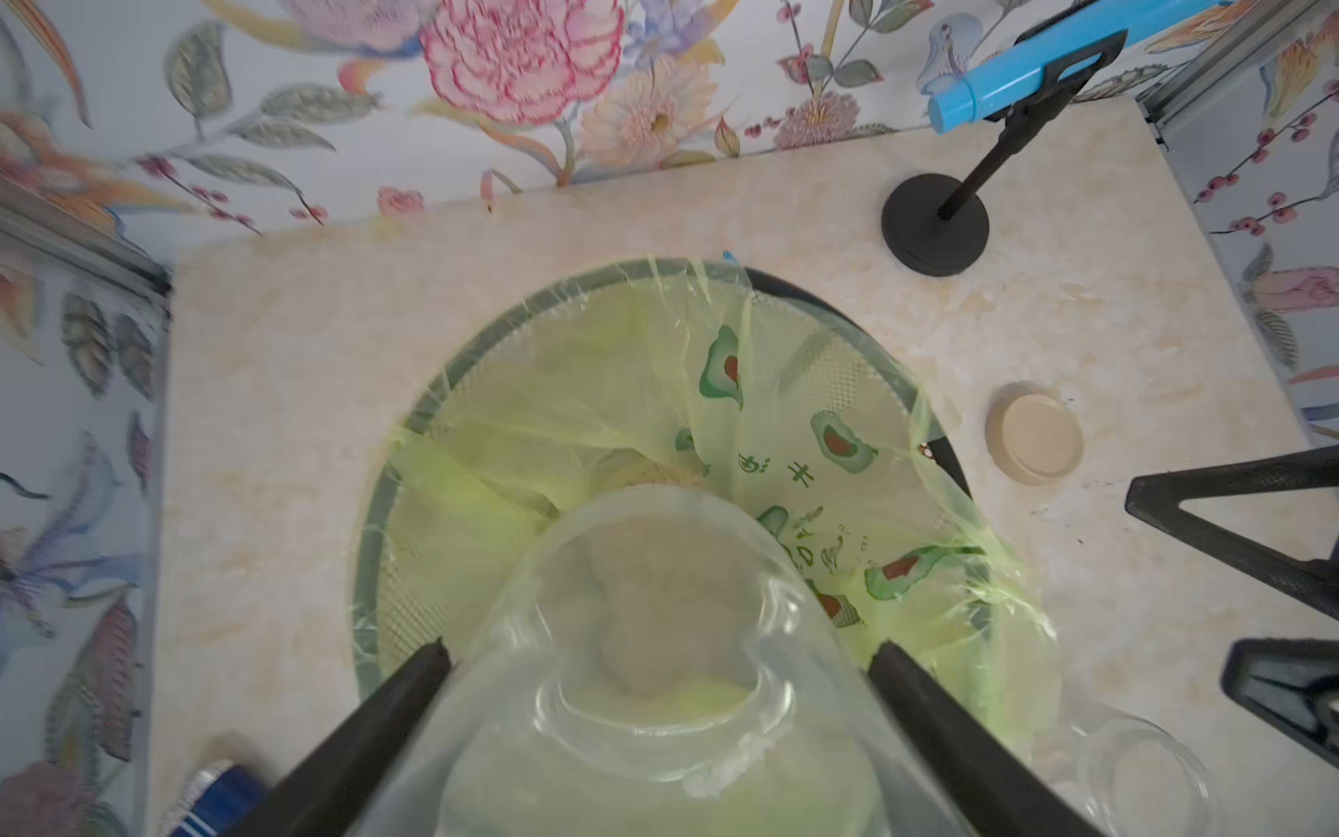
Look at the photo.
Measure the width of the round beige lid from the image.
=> 8.7cm
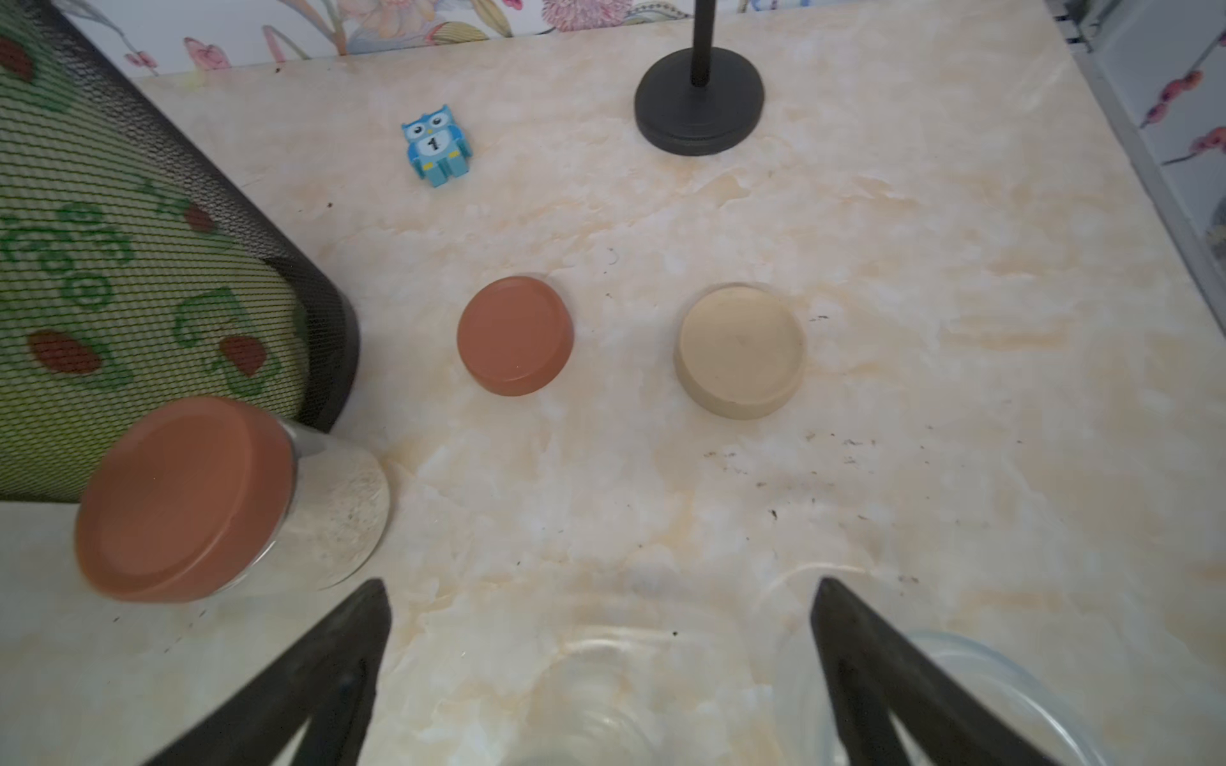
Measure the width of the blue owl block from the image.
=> 5.2cm
